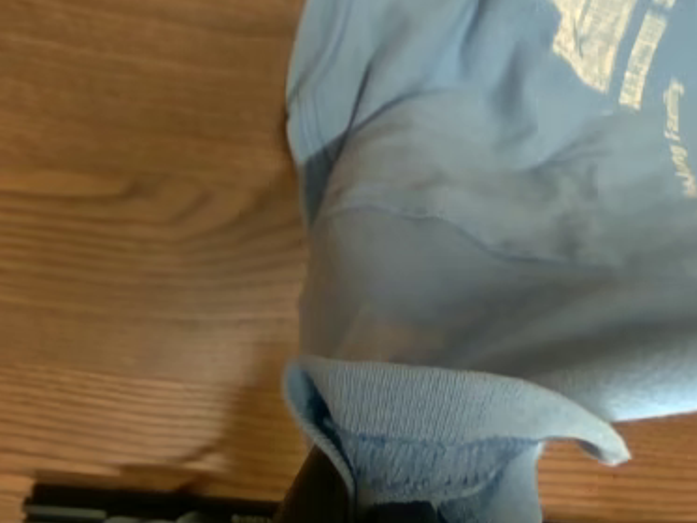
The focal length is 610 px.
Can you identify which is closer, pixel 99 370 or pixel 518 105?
pixel 518 105

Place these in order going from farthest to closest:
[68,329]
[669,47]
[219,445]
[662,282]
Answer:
1. [219,445]
2. [68,329]
3. [662,282]
4. [669,47]

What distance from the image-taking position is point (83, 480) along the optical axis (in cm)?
39.3

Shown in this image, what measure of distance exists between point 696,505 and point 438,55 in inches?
13.83

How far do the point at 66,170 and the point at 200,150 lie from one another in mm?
73

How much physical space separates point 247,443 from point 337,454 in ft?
1.047

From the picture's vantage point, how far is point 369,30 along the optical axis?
0.307 meters

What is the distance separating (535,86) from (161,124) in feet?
0.647

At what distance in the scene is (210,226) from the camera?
339mm

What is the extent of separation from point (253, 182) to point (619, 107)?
20.2 centimetres

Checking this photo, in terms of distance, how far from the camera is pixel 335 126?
31.9cm

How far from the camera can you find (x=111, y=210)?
0.335 meters

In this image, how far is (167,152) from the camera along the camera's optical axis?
32.5 centimetres

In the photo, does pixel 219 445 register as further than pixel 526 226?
Yes

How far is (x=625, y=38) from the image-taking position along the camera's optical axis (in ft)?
1.020

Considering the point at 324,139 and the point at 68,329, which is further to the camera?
the point at 68,329

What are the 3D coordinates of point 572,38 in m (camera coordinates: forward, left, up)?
(0.310, -0.116, 0.115)

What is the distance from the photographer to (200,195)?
33.3 centimetres

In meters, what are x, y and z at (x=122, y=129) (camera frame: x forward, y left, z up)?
(0.321, 0.119, 0.069)

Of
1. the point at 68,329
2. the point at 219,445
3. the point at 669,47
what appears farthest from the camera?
the point at 219,445

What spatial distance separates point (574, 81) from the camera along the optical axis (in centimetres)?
31.7

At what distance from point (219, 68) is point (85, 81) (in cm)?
6.9

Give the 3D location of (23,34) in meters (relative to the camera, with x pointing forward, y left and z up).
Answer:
(0.304, 0.162, 0.114)
